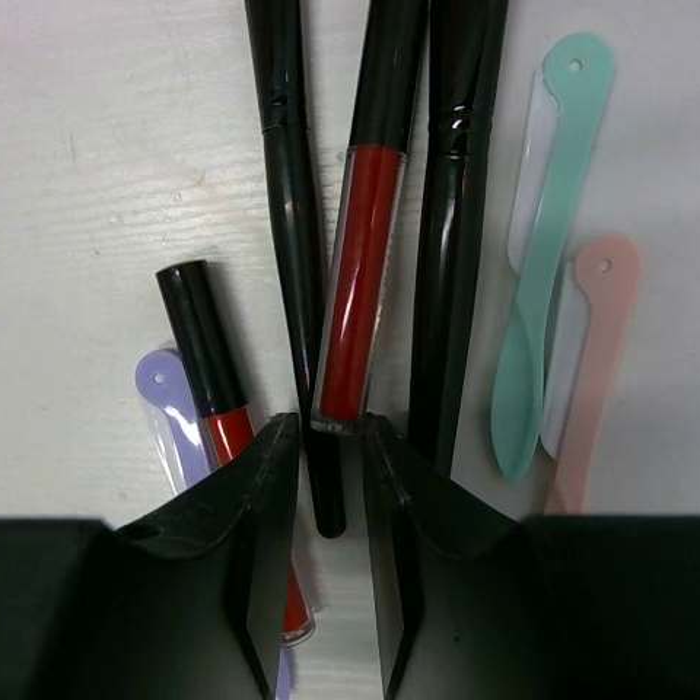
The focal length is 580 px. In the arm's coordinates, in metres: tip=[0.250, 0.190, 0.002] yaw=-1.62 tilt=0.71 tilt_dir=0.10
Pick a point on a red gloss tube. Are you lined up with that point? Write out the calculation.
Red gloss tube: at (356, 277)
Going straight down, the gripper lands at: (328, 428)
Error right in the picture ~ 0.008 m
Error up in the picture ~ 0.038 m
Picture right, in the arm's axes = (cos(yaw), sin(yaw)) = (cos(-1.62), sin(-1.62)) = (-0.049, -0.999)
Picture up, in the arm's axes = (-sin(yaw), cos(yaw)) = (0.999, -0.049)
Move = error right * picture right + error up * picture up = 0.008 * (-0.049, -0.999) + 0.038 * (0.999, -0.049) = (0.038, -0.010) m
Target = tip + move = (0.250, 0.190) + (0.038, -0.010) = (0.288, 0.180) m
Distance to move = sqrt(0.038**2 + (-0.010)**2) = 0.039 m
Lined up (within 0.02 m)? 0.039 >= 0.02, so no
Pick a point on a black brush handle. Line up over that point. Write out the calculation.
Black brush handle: at (458, 219)
Going straight down, the gripper lands at: (328, 428)
Error right in the picture ~ 0.031 m
Error up in the picture ~ 0.052 m
Picture right, in the arm's axes = (cos(yaw), sin(yaw)) = (cos(-1.62), sin(-1.62)) = (-0.049, -0.999)
Picture up, in the arm's axes = (-sin(yaw), cos(yaw)) = (0.999, -0.049)
Move = error right * picture right + error up * picture up = 0.031 * (-0.049, -0.999) + 0.052 * (0.999, -0.049) = (0.050, -0.034) m
Target = tip + move = (0.250, 0.190) + (0.050, -0.034) = (0.300, 0.156) m
Distance to move = sqrt(0.050**2 + (-0.034)**2) = 0.060 m
Lined up before moving (within 0.02 m)? 0.060 >= 0.02, so no
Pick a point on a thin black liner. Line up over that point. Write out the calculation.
Thin black liner: at (293, 248)
Going straight down, the gripper lands at: (328, 428)
Error right in the picture ~ -0.007 m
Error up in the picture ~ 0.046 m
Picture right, in the arm's axes = (cos(yaw), sin(yaw)) = (cos(-1.62), sin(-1.62)) = (-0.049, -0.999)
Picture up, in the arm's axes = (-sin(yaw), cos(yaw)) = (0.999, -0.049)
Move = error right * picture right + error up * picture up = -0.007 * (-0.049, -0.999) + 0.046 * (0.999, -0.049) = (0.046, 0.005) m
Target = tip + move = (0.250, 0.190) + (0.046, 0.005) = (0.296, 0.195) m
Distance to move = sqrt(0.046**2 + 0.005**2) = 0.046 m
Lined up before moving (within 0.02 m)? 0.046 >= 0.02, so no
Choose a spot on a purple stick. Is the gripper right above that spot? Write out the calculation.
Purple stick: at (164, 401)
Going straight down, the gripper lands at: (328, 428)
Error right in the picture ~ -0.045 m
Error up in the picture ~ 0.005 m
Picture right, in the arm's axes = (cos(yaw), sin(yaw)) = (cos(-1.62), sin(-1.62)) = (-0.049, -0.999)
Picture up, in the arm's axes = (-sin(yaw), cos(yaw)) = (0.999, -0.049)
Move = error right * picture right + error up * picture up = -0.045 * (-0.049, -0.999) + 0.005 * (0.999, -0.049) = (0.007, 0.045) m
Target = tip + move = (0.250, 0.190) + (0.007, 0.045) = (0.257, 0.235) m
Distance to move = sqrt(0.007**2 + 0.045**2) = 0.046 m
Lined up (within 0.02 m)? 0.046 >= 0.02, so no
